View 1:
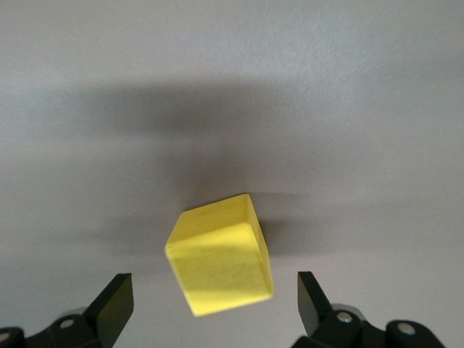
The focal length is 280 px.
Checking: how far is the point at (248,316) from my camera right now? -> 228 mm.
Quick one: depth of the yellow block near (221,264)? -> 154 mm.
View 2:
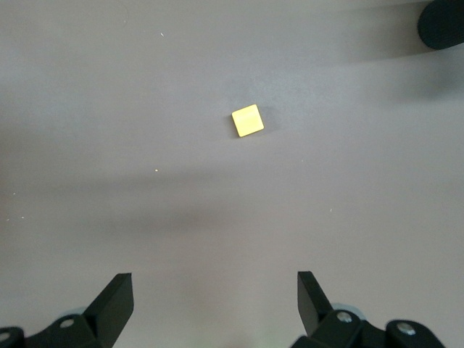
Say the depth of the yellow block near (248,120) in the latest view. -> 550 mm.
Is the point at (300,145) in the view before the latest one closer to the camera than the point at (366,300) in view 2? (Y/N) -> Y.
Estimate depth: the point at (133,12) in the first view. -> 165 mm.
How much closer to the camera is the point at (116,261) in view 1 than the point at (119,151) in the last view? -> 378 mm.
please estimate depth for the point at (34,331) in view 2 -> 665 mm.
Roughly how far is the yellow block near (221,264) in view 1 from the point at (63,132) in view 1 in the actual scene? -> 138 mm.
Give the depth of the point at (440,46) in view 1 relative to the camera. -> 165 mm.
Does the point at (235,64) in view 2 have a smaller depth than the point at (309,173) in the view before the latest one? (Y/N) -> N.
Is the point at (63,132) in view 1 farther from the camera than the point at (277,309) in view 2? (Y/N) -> N.
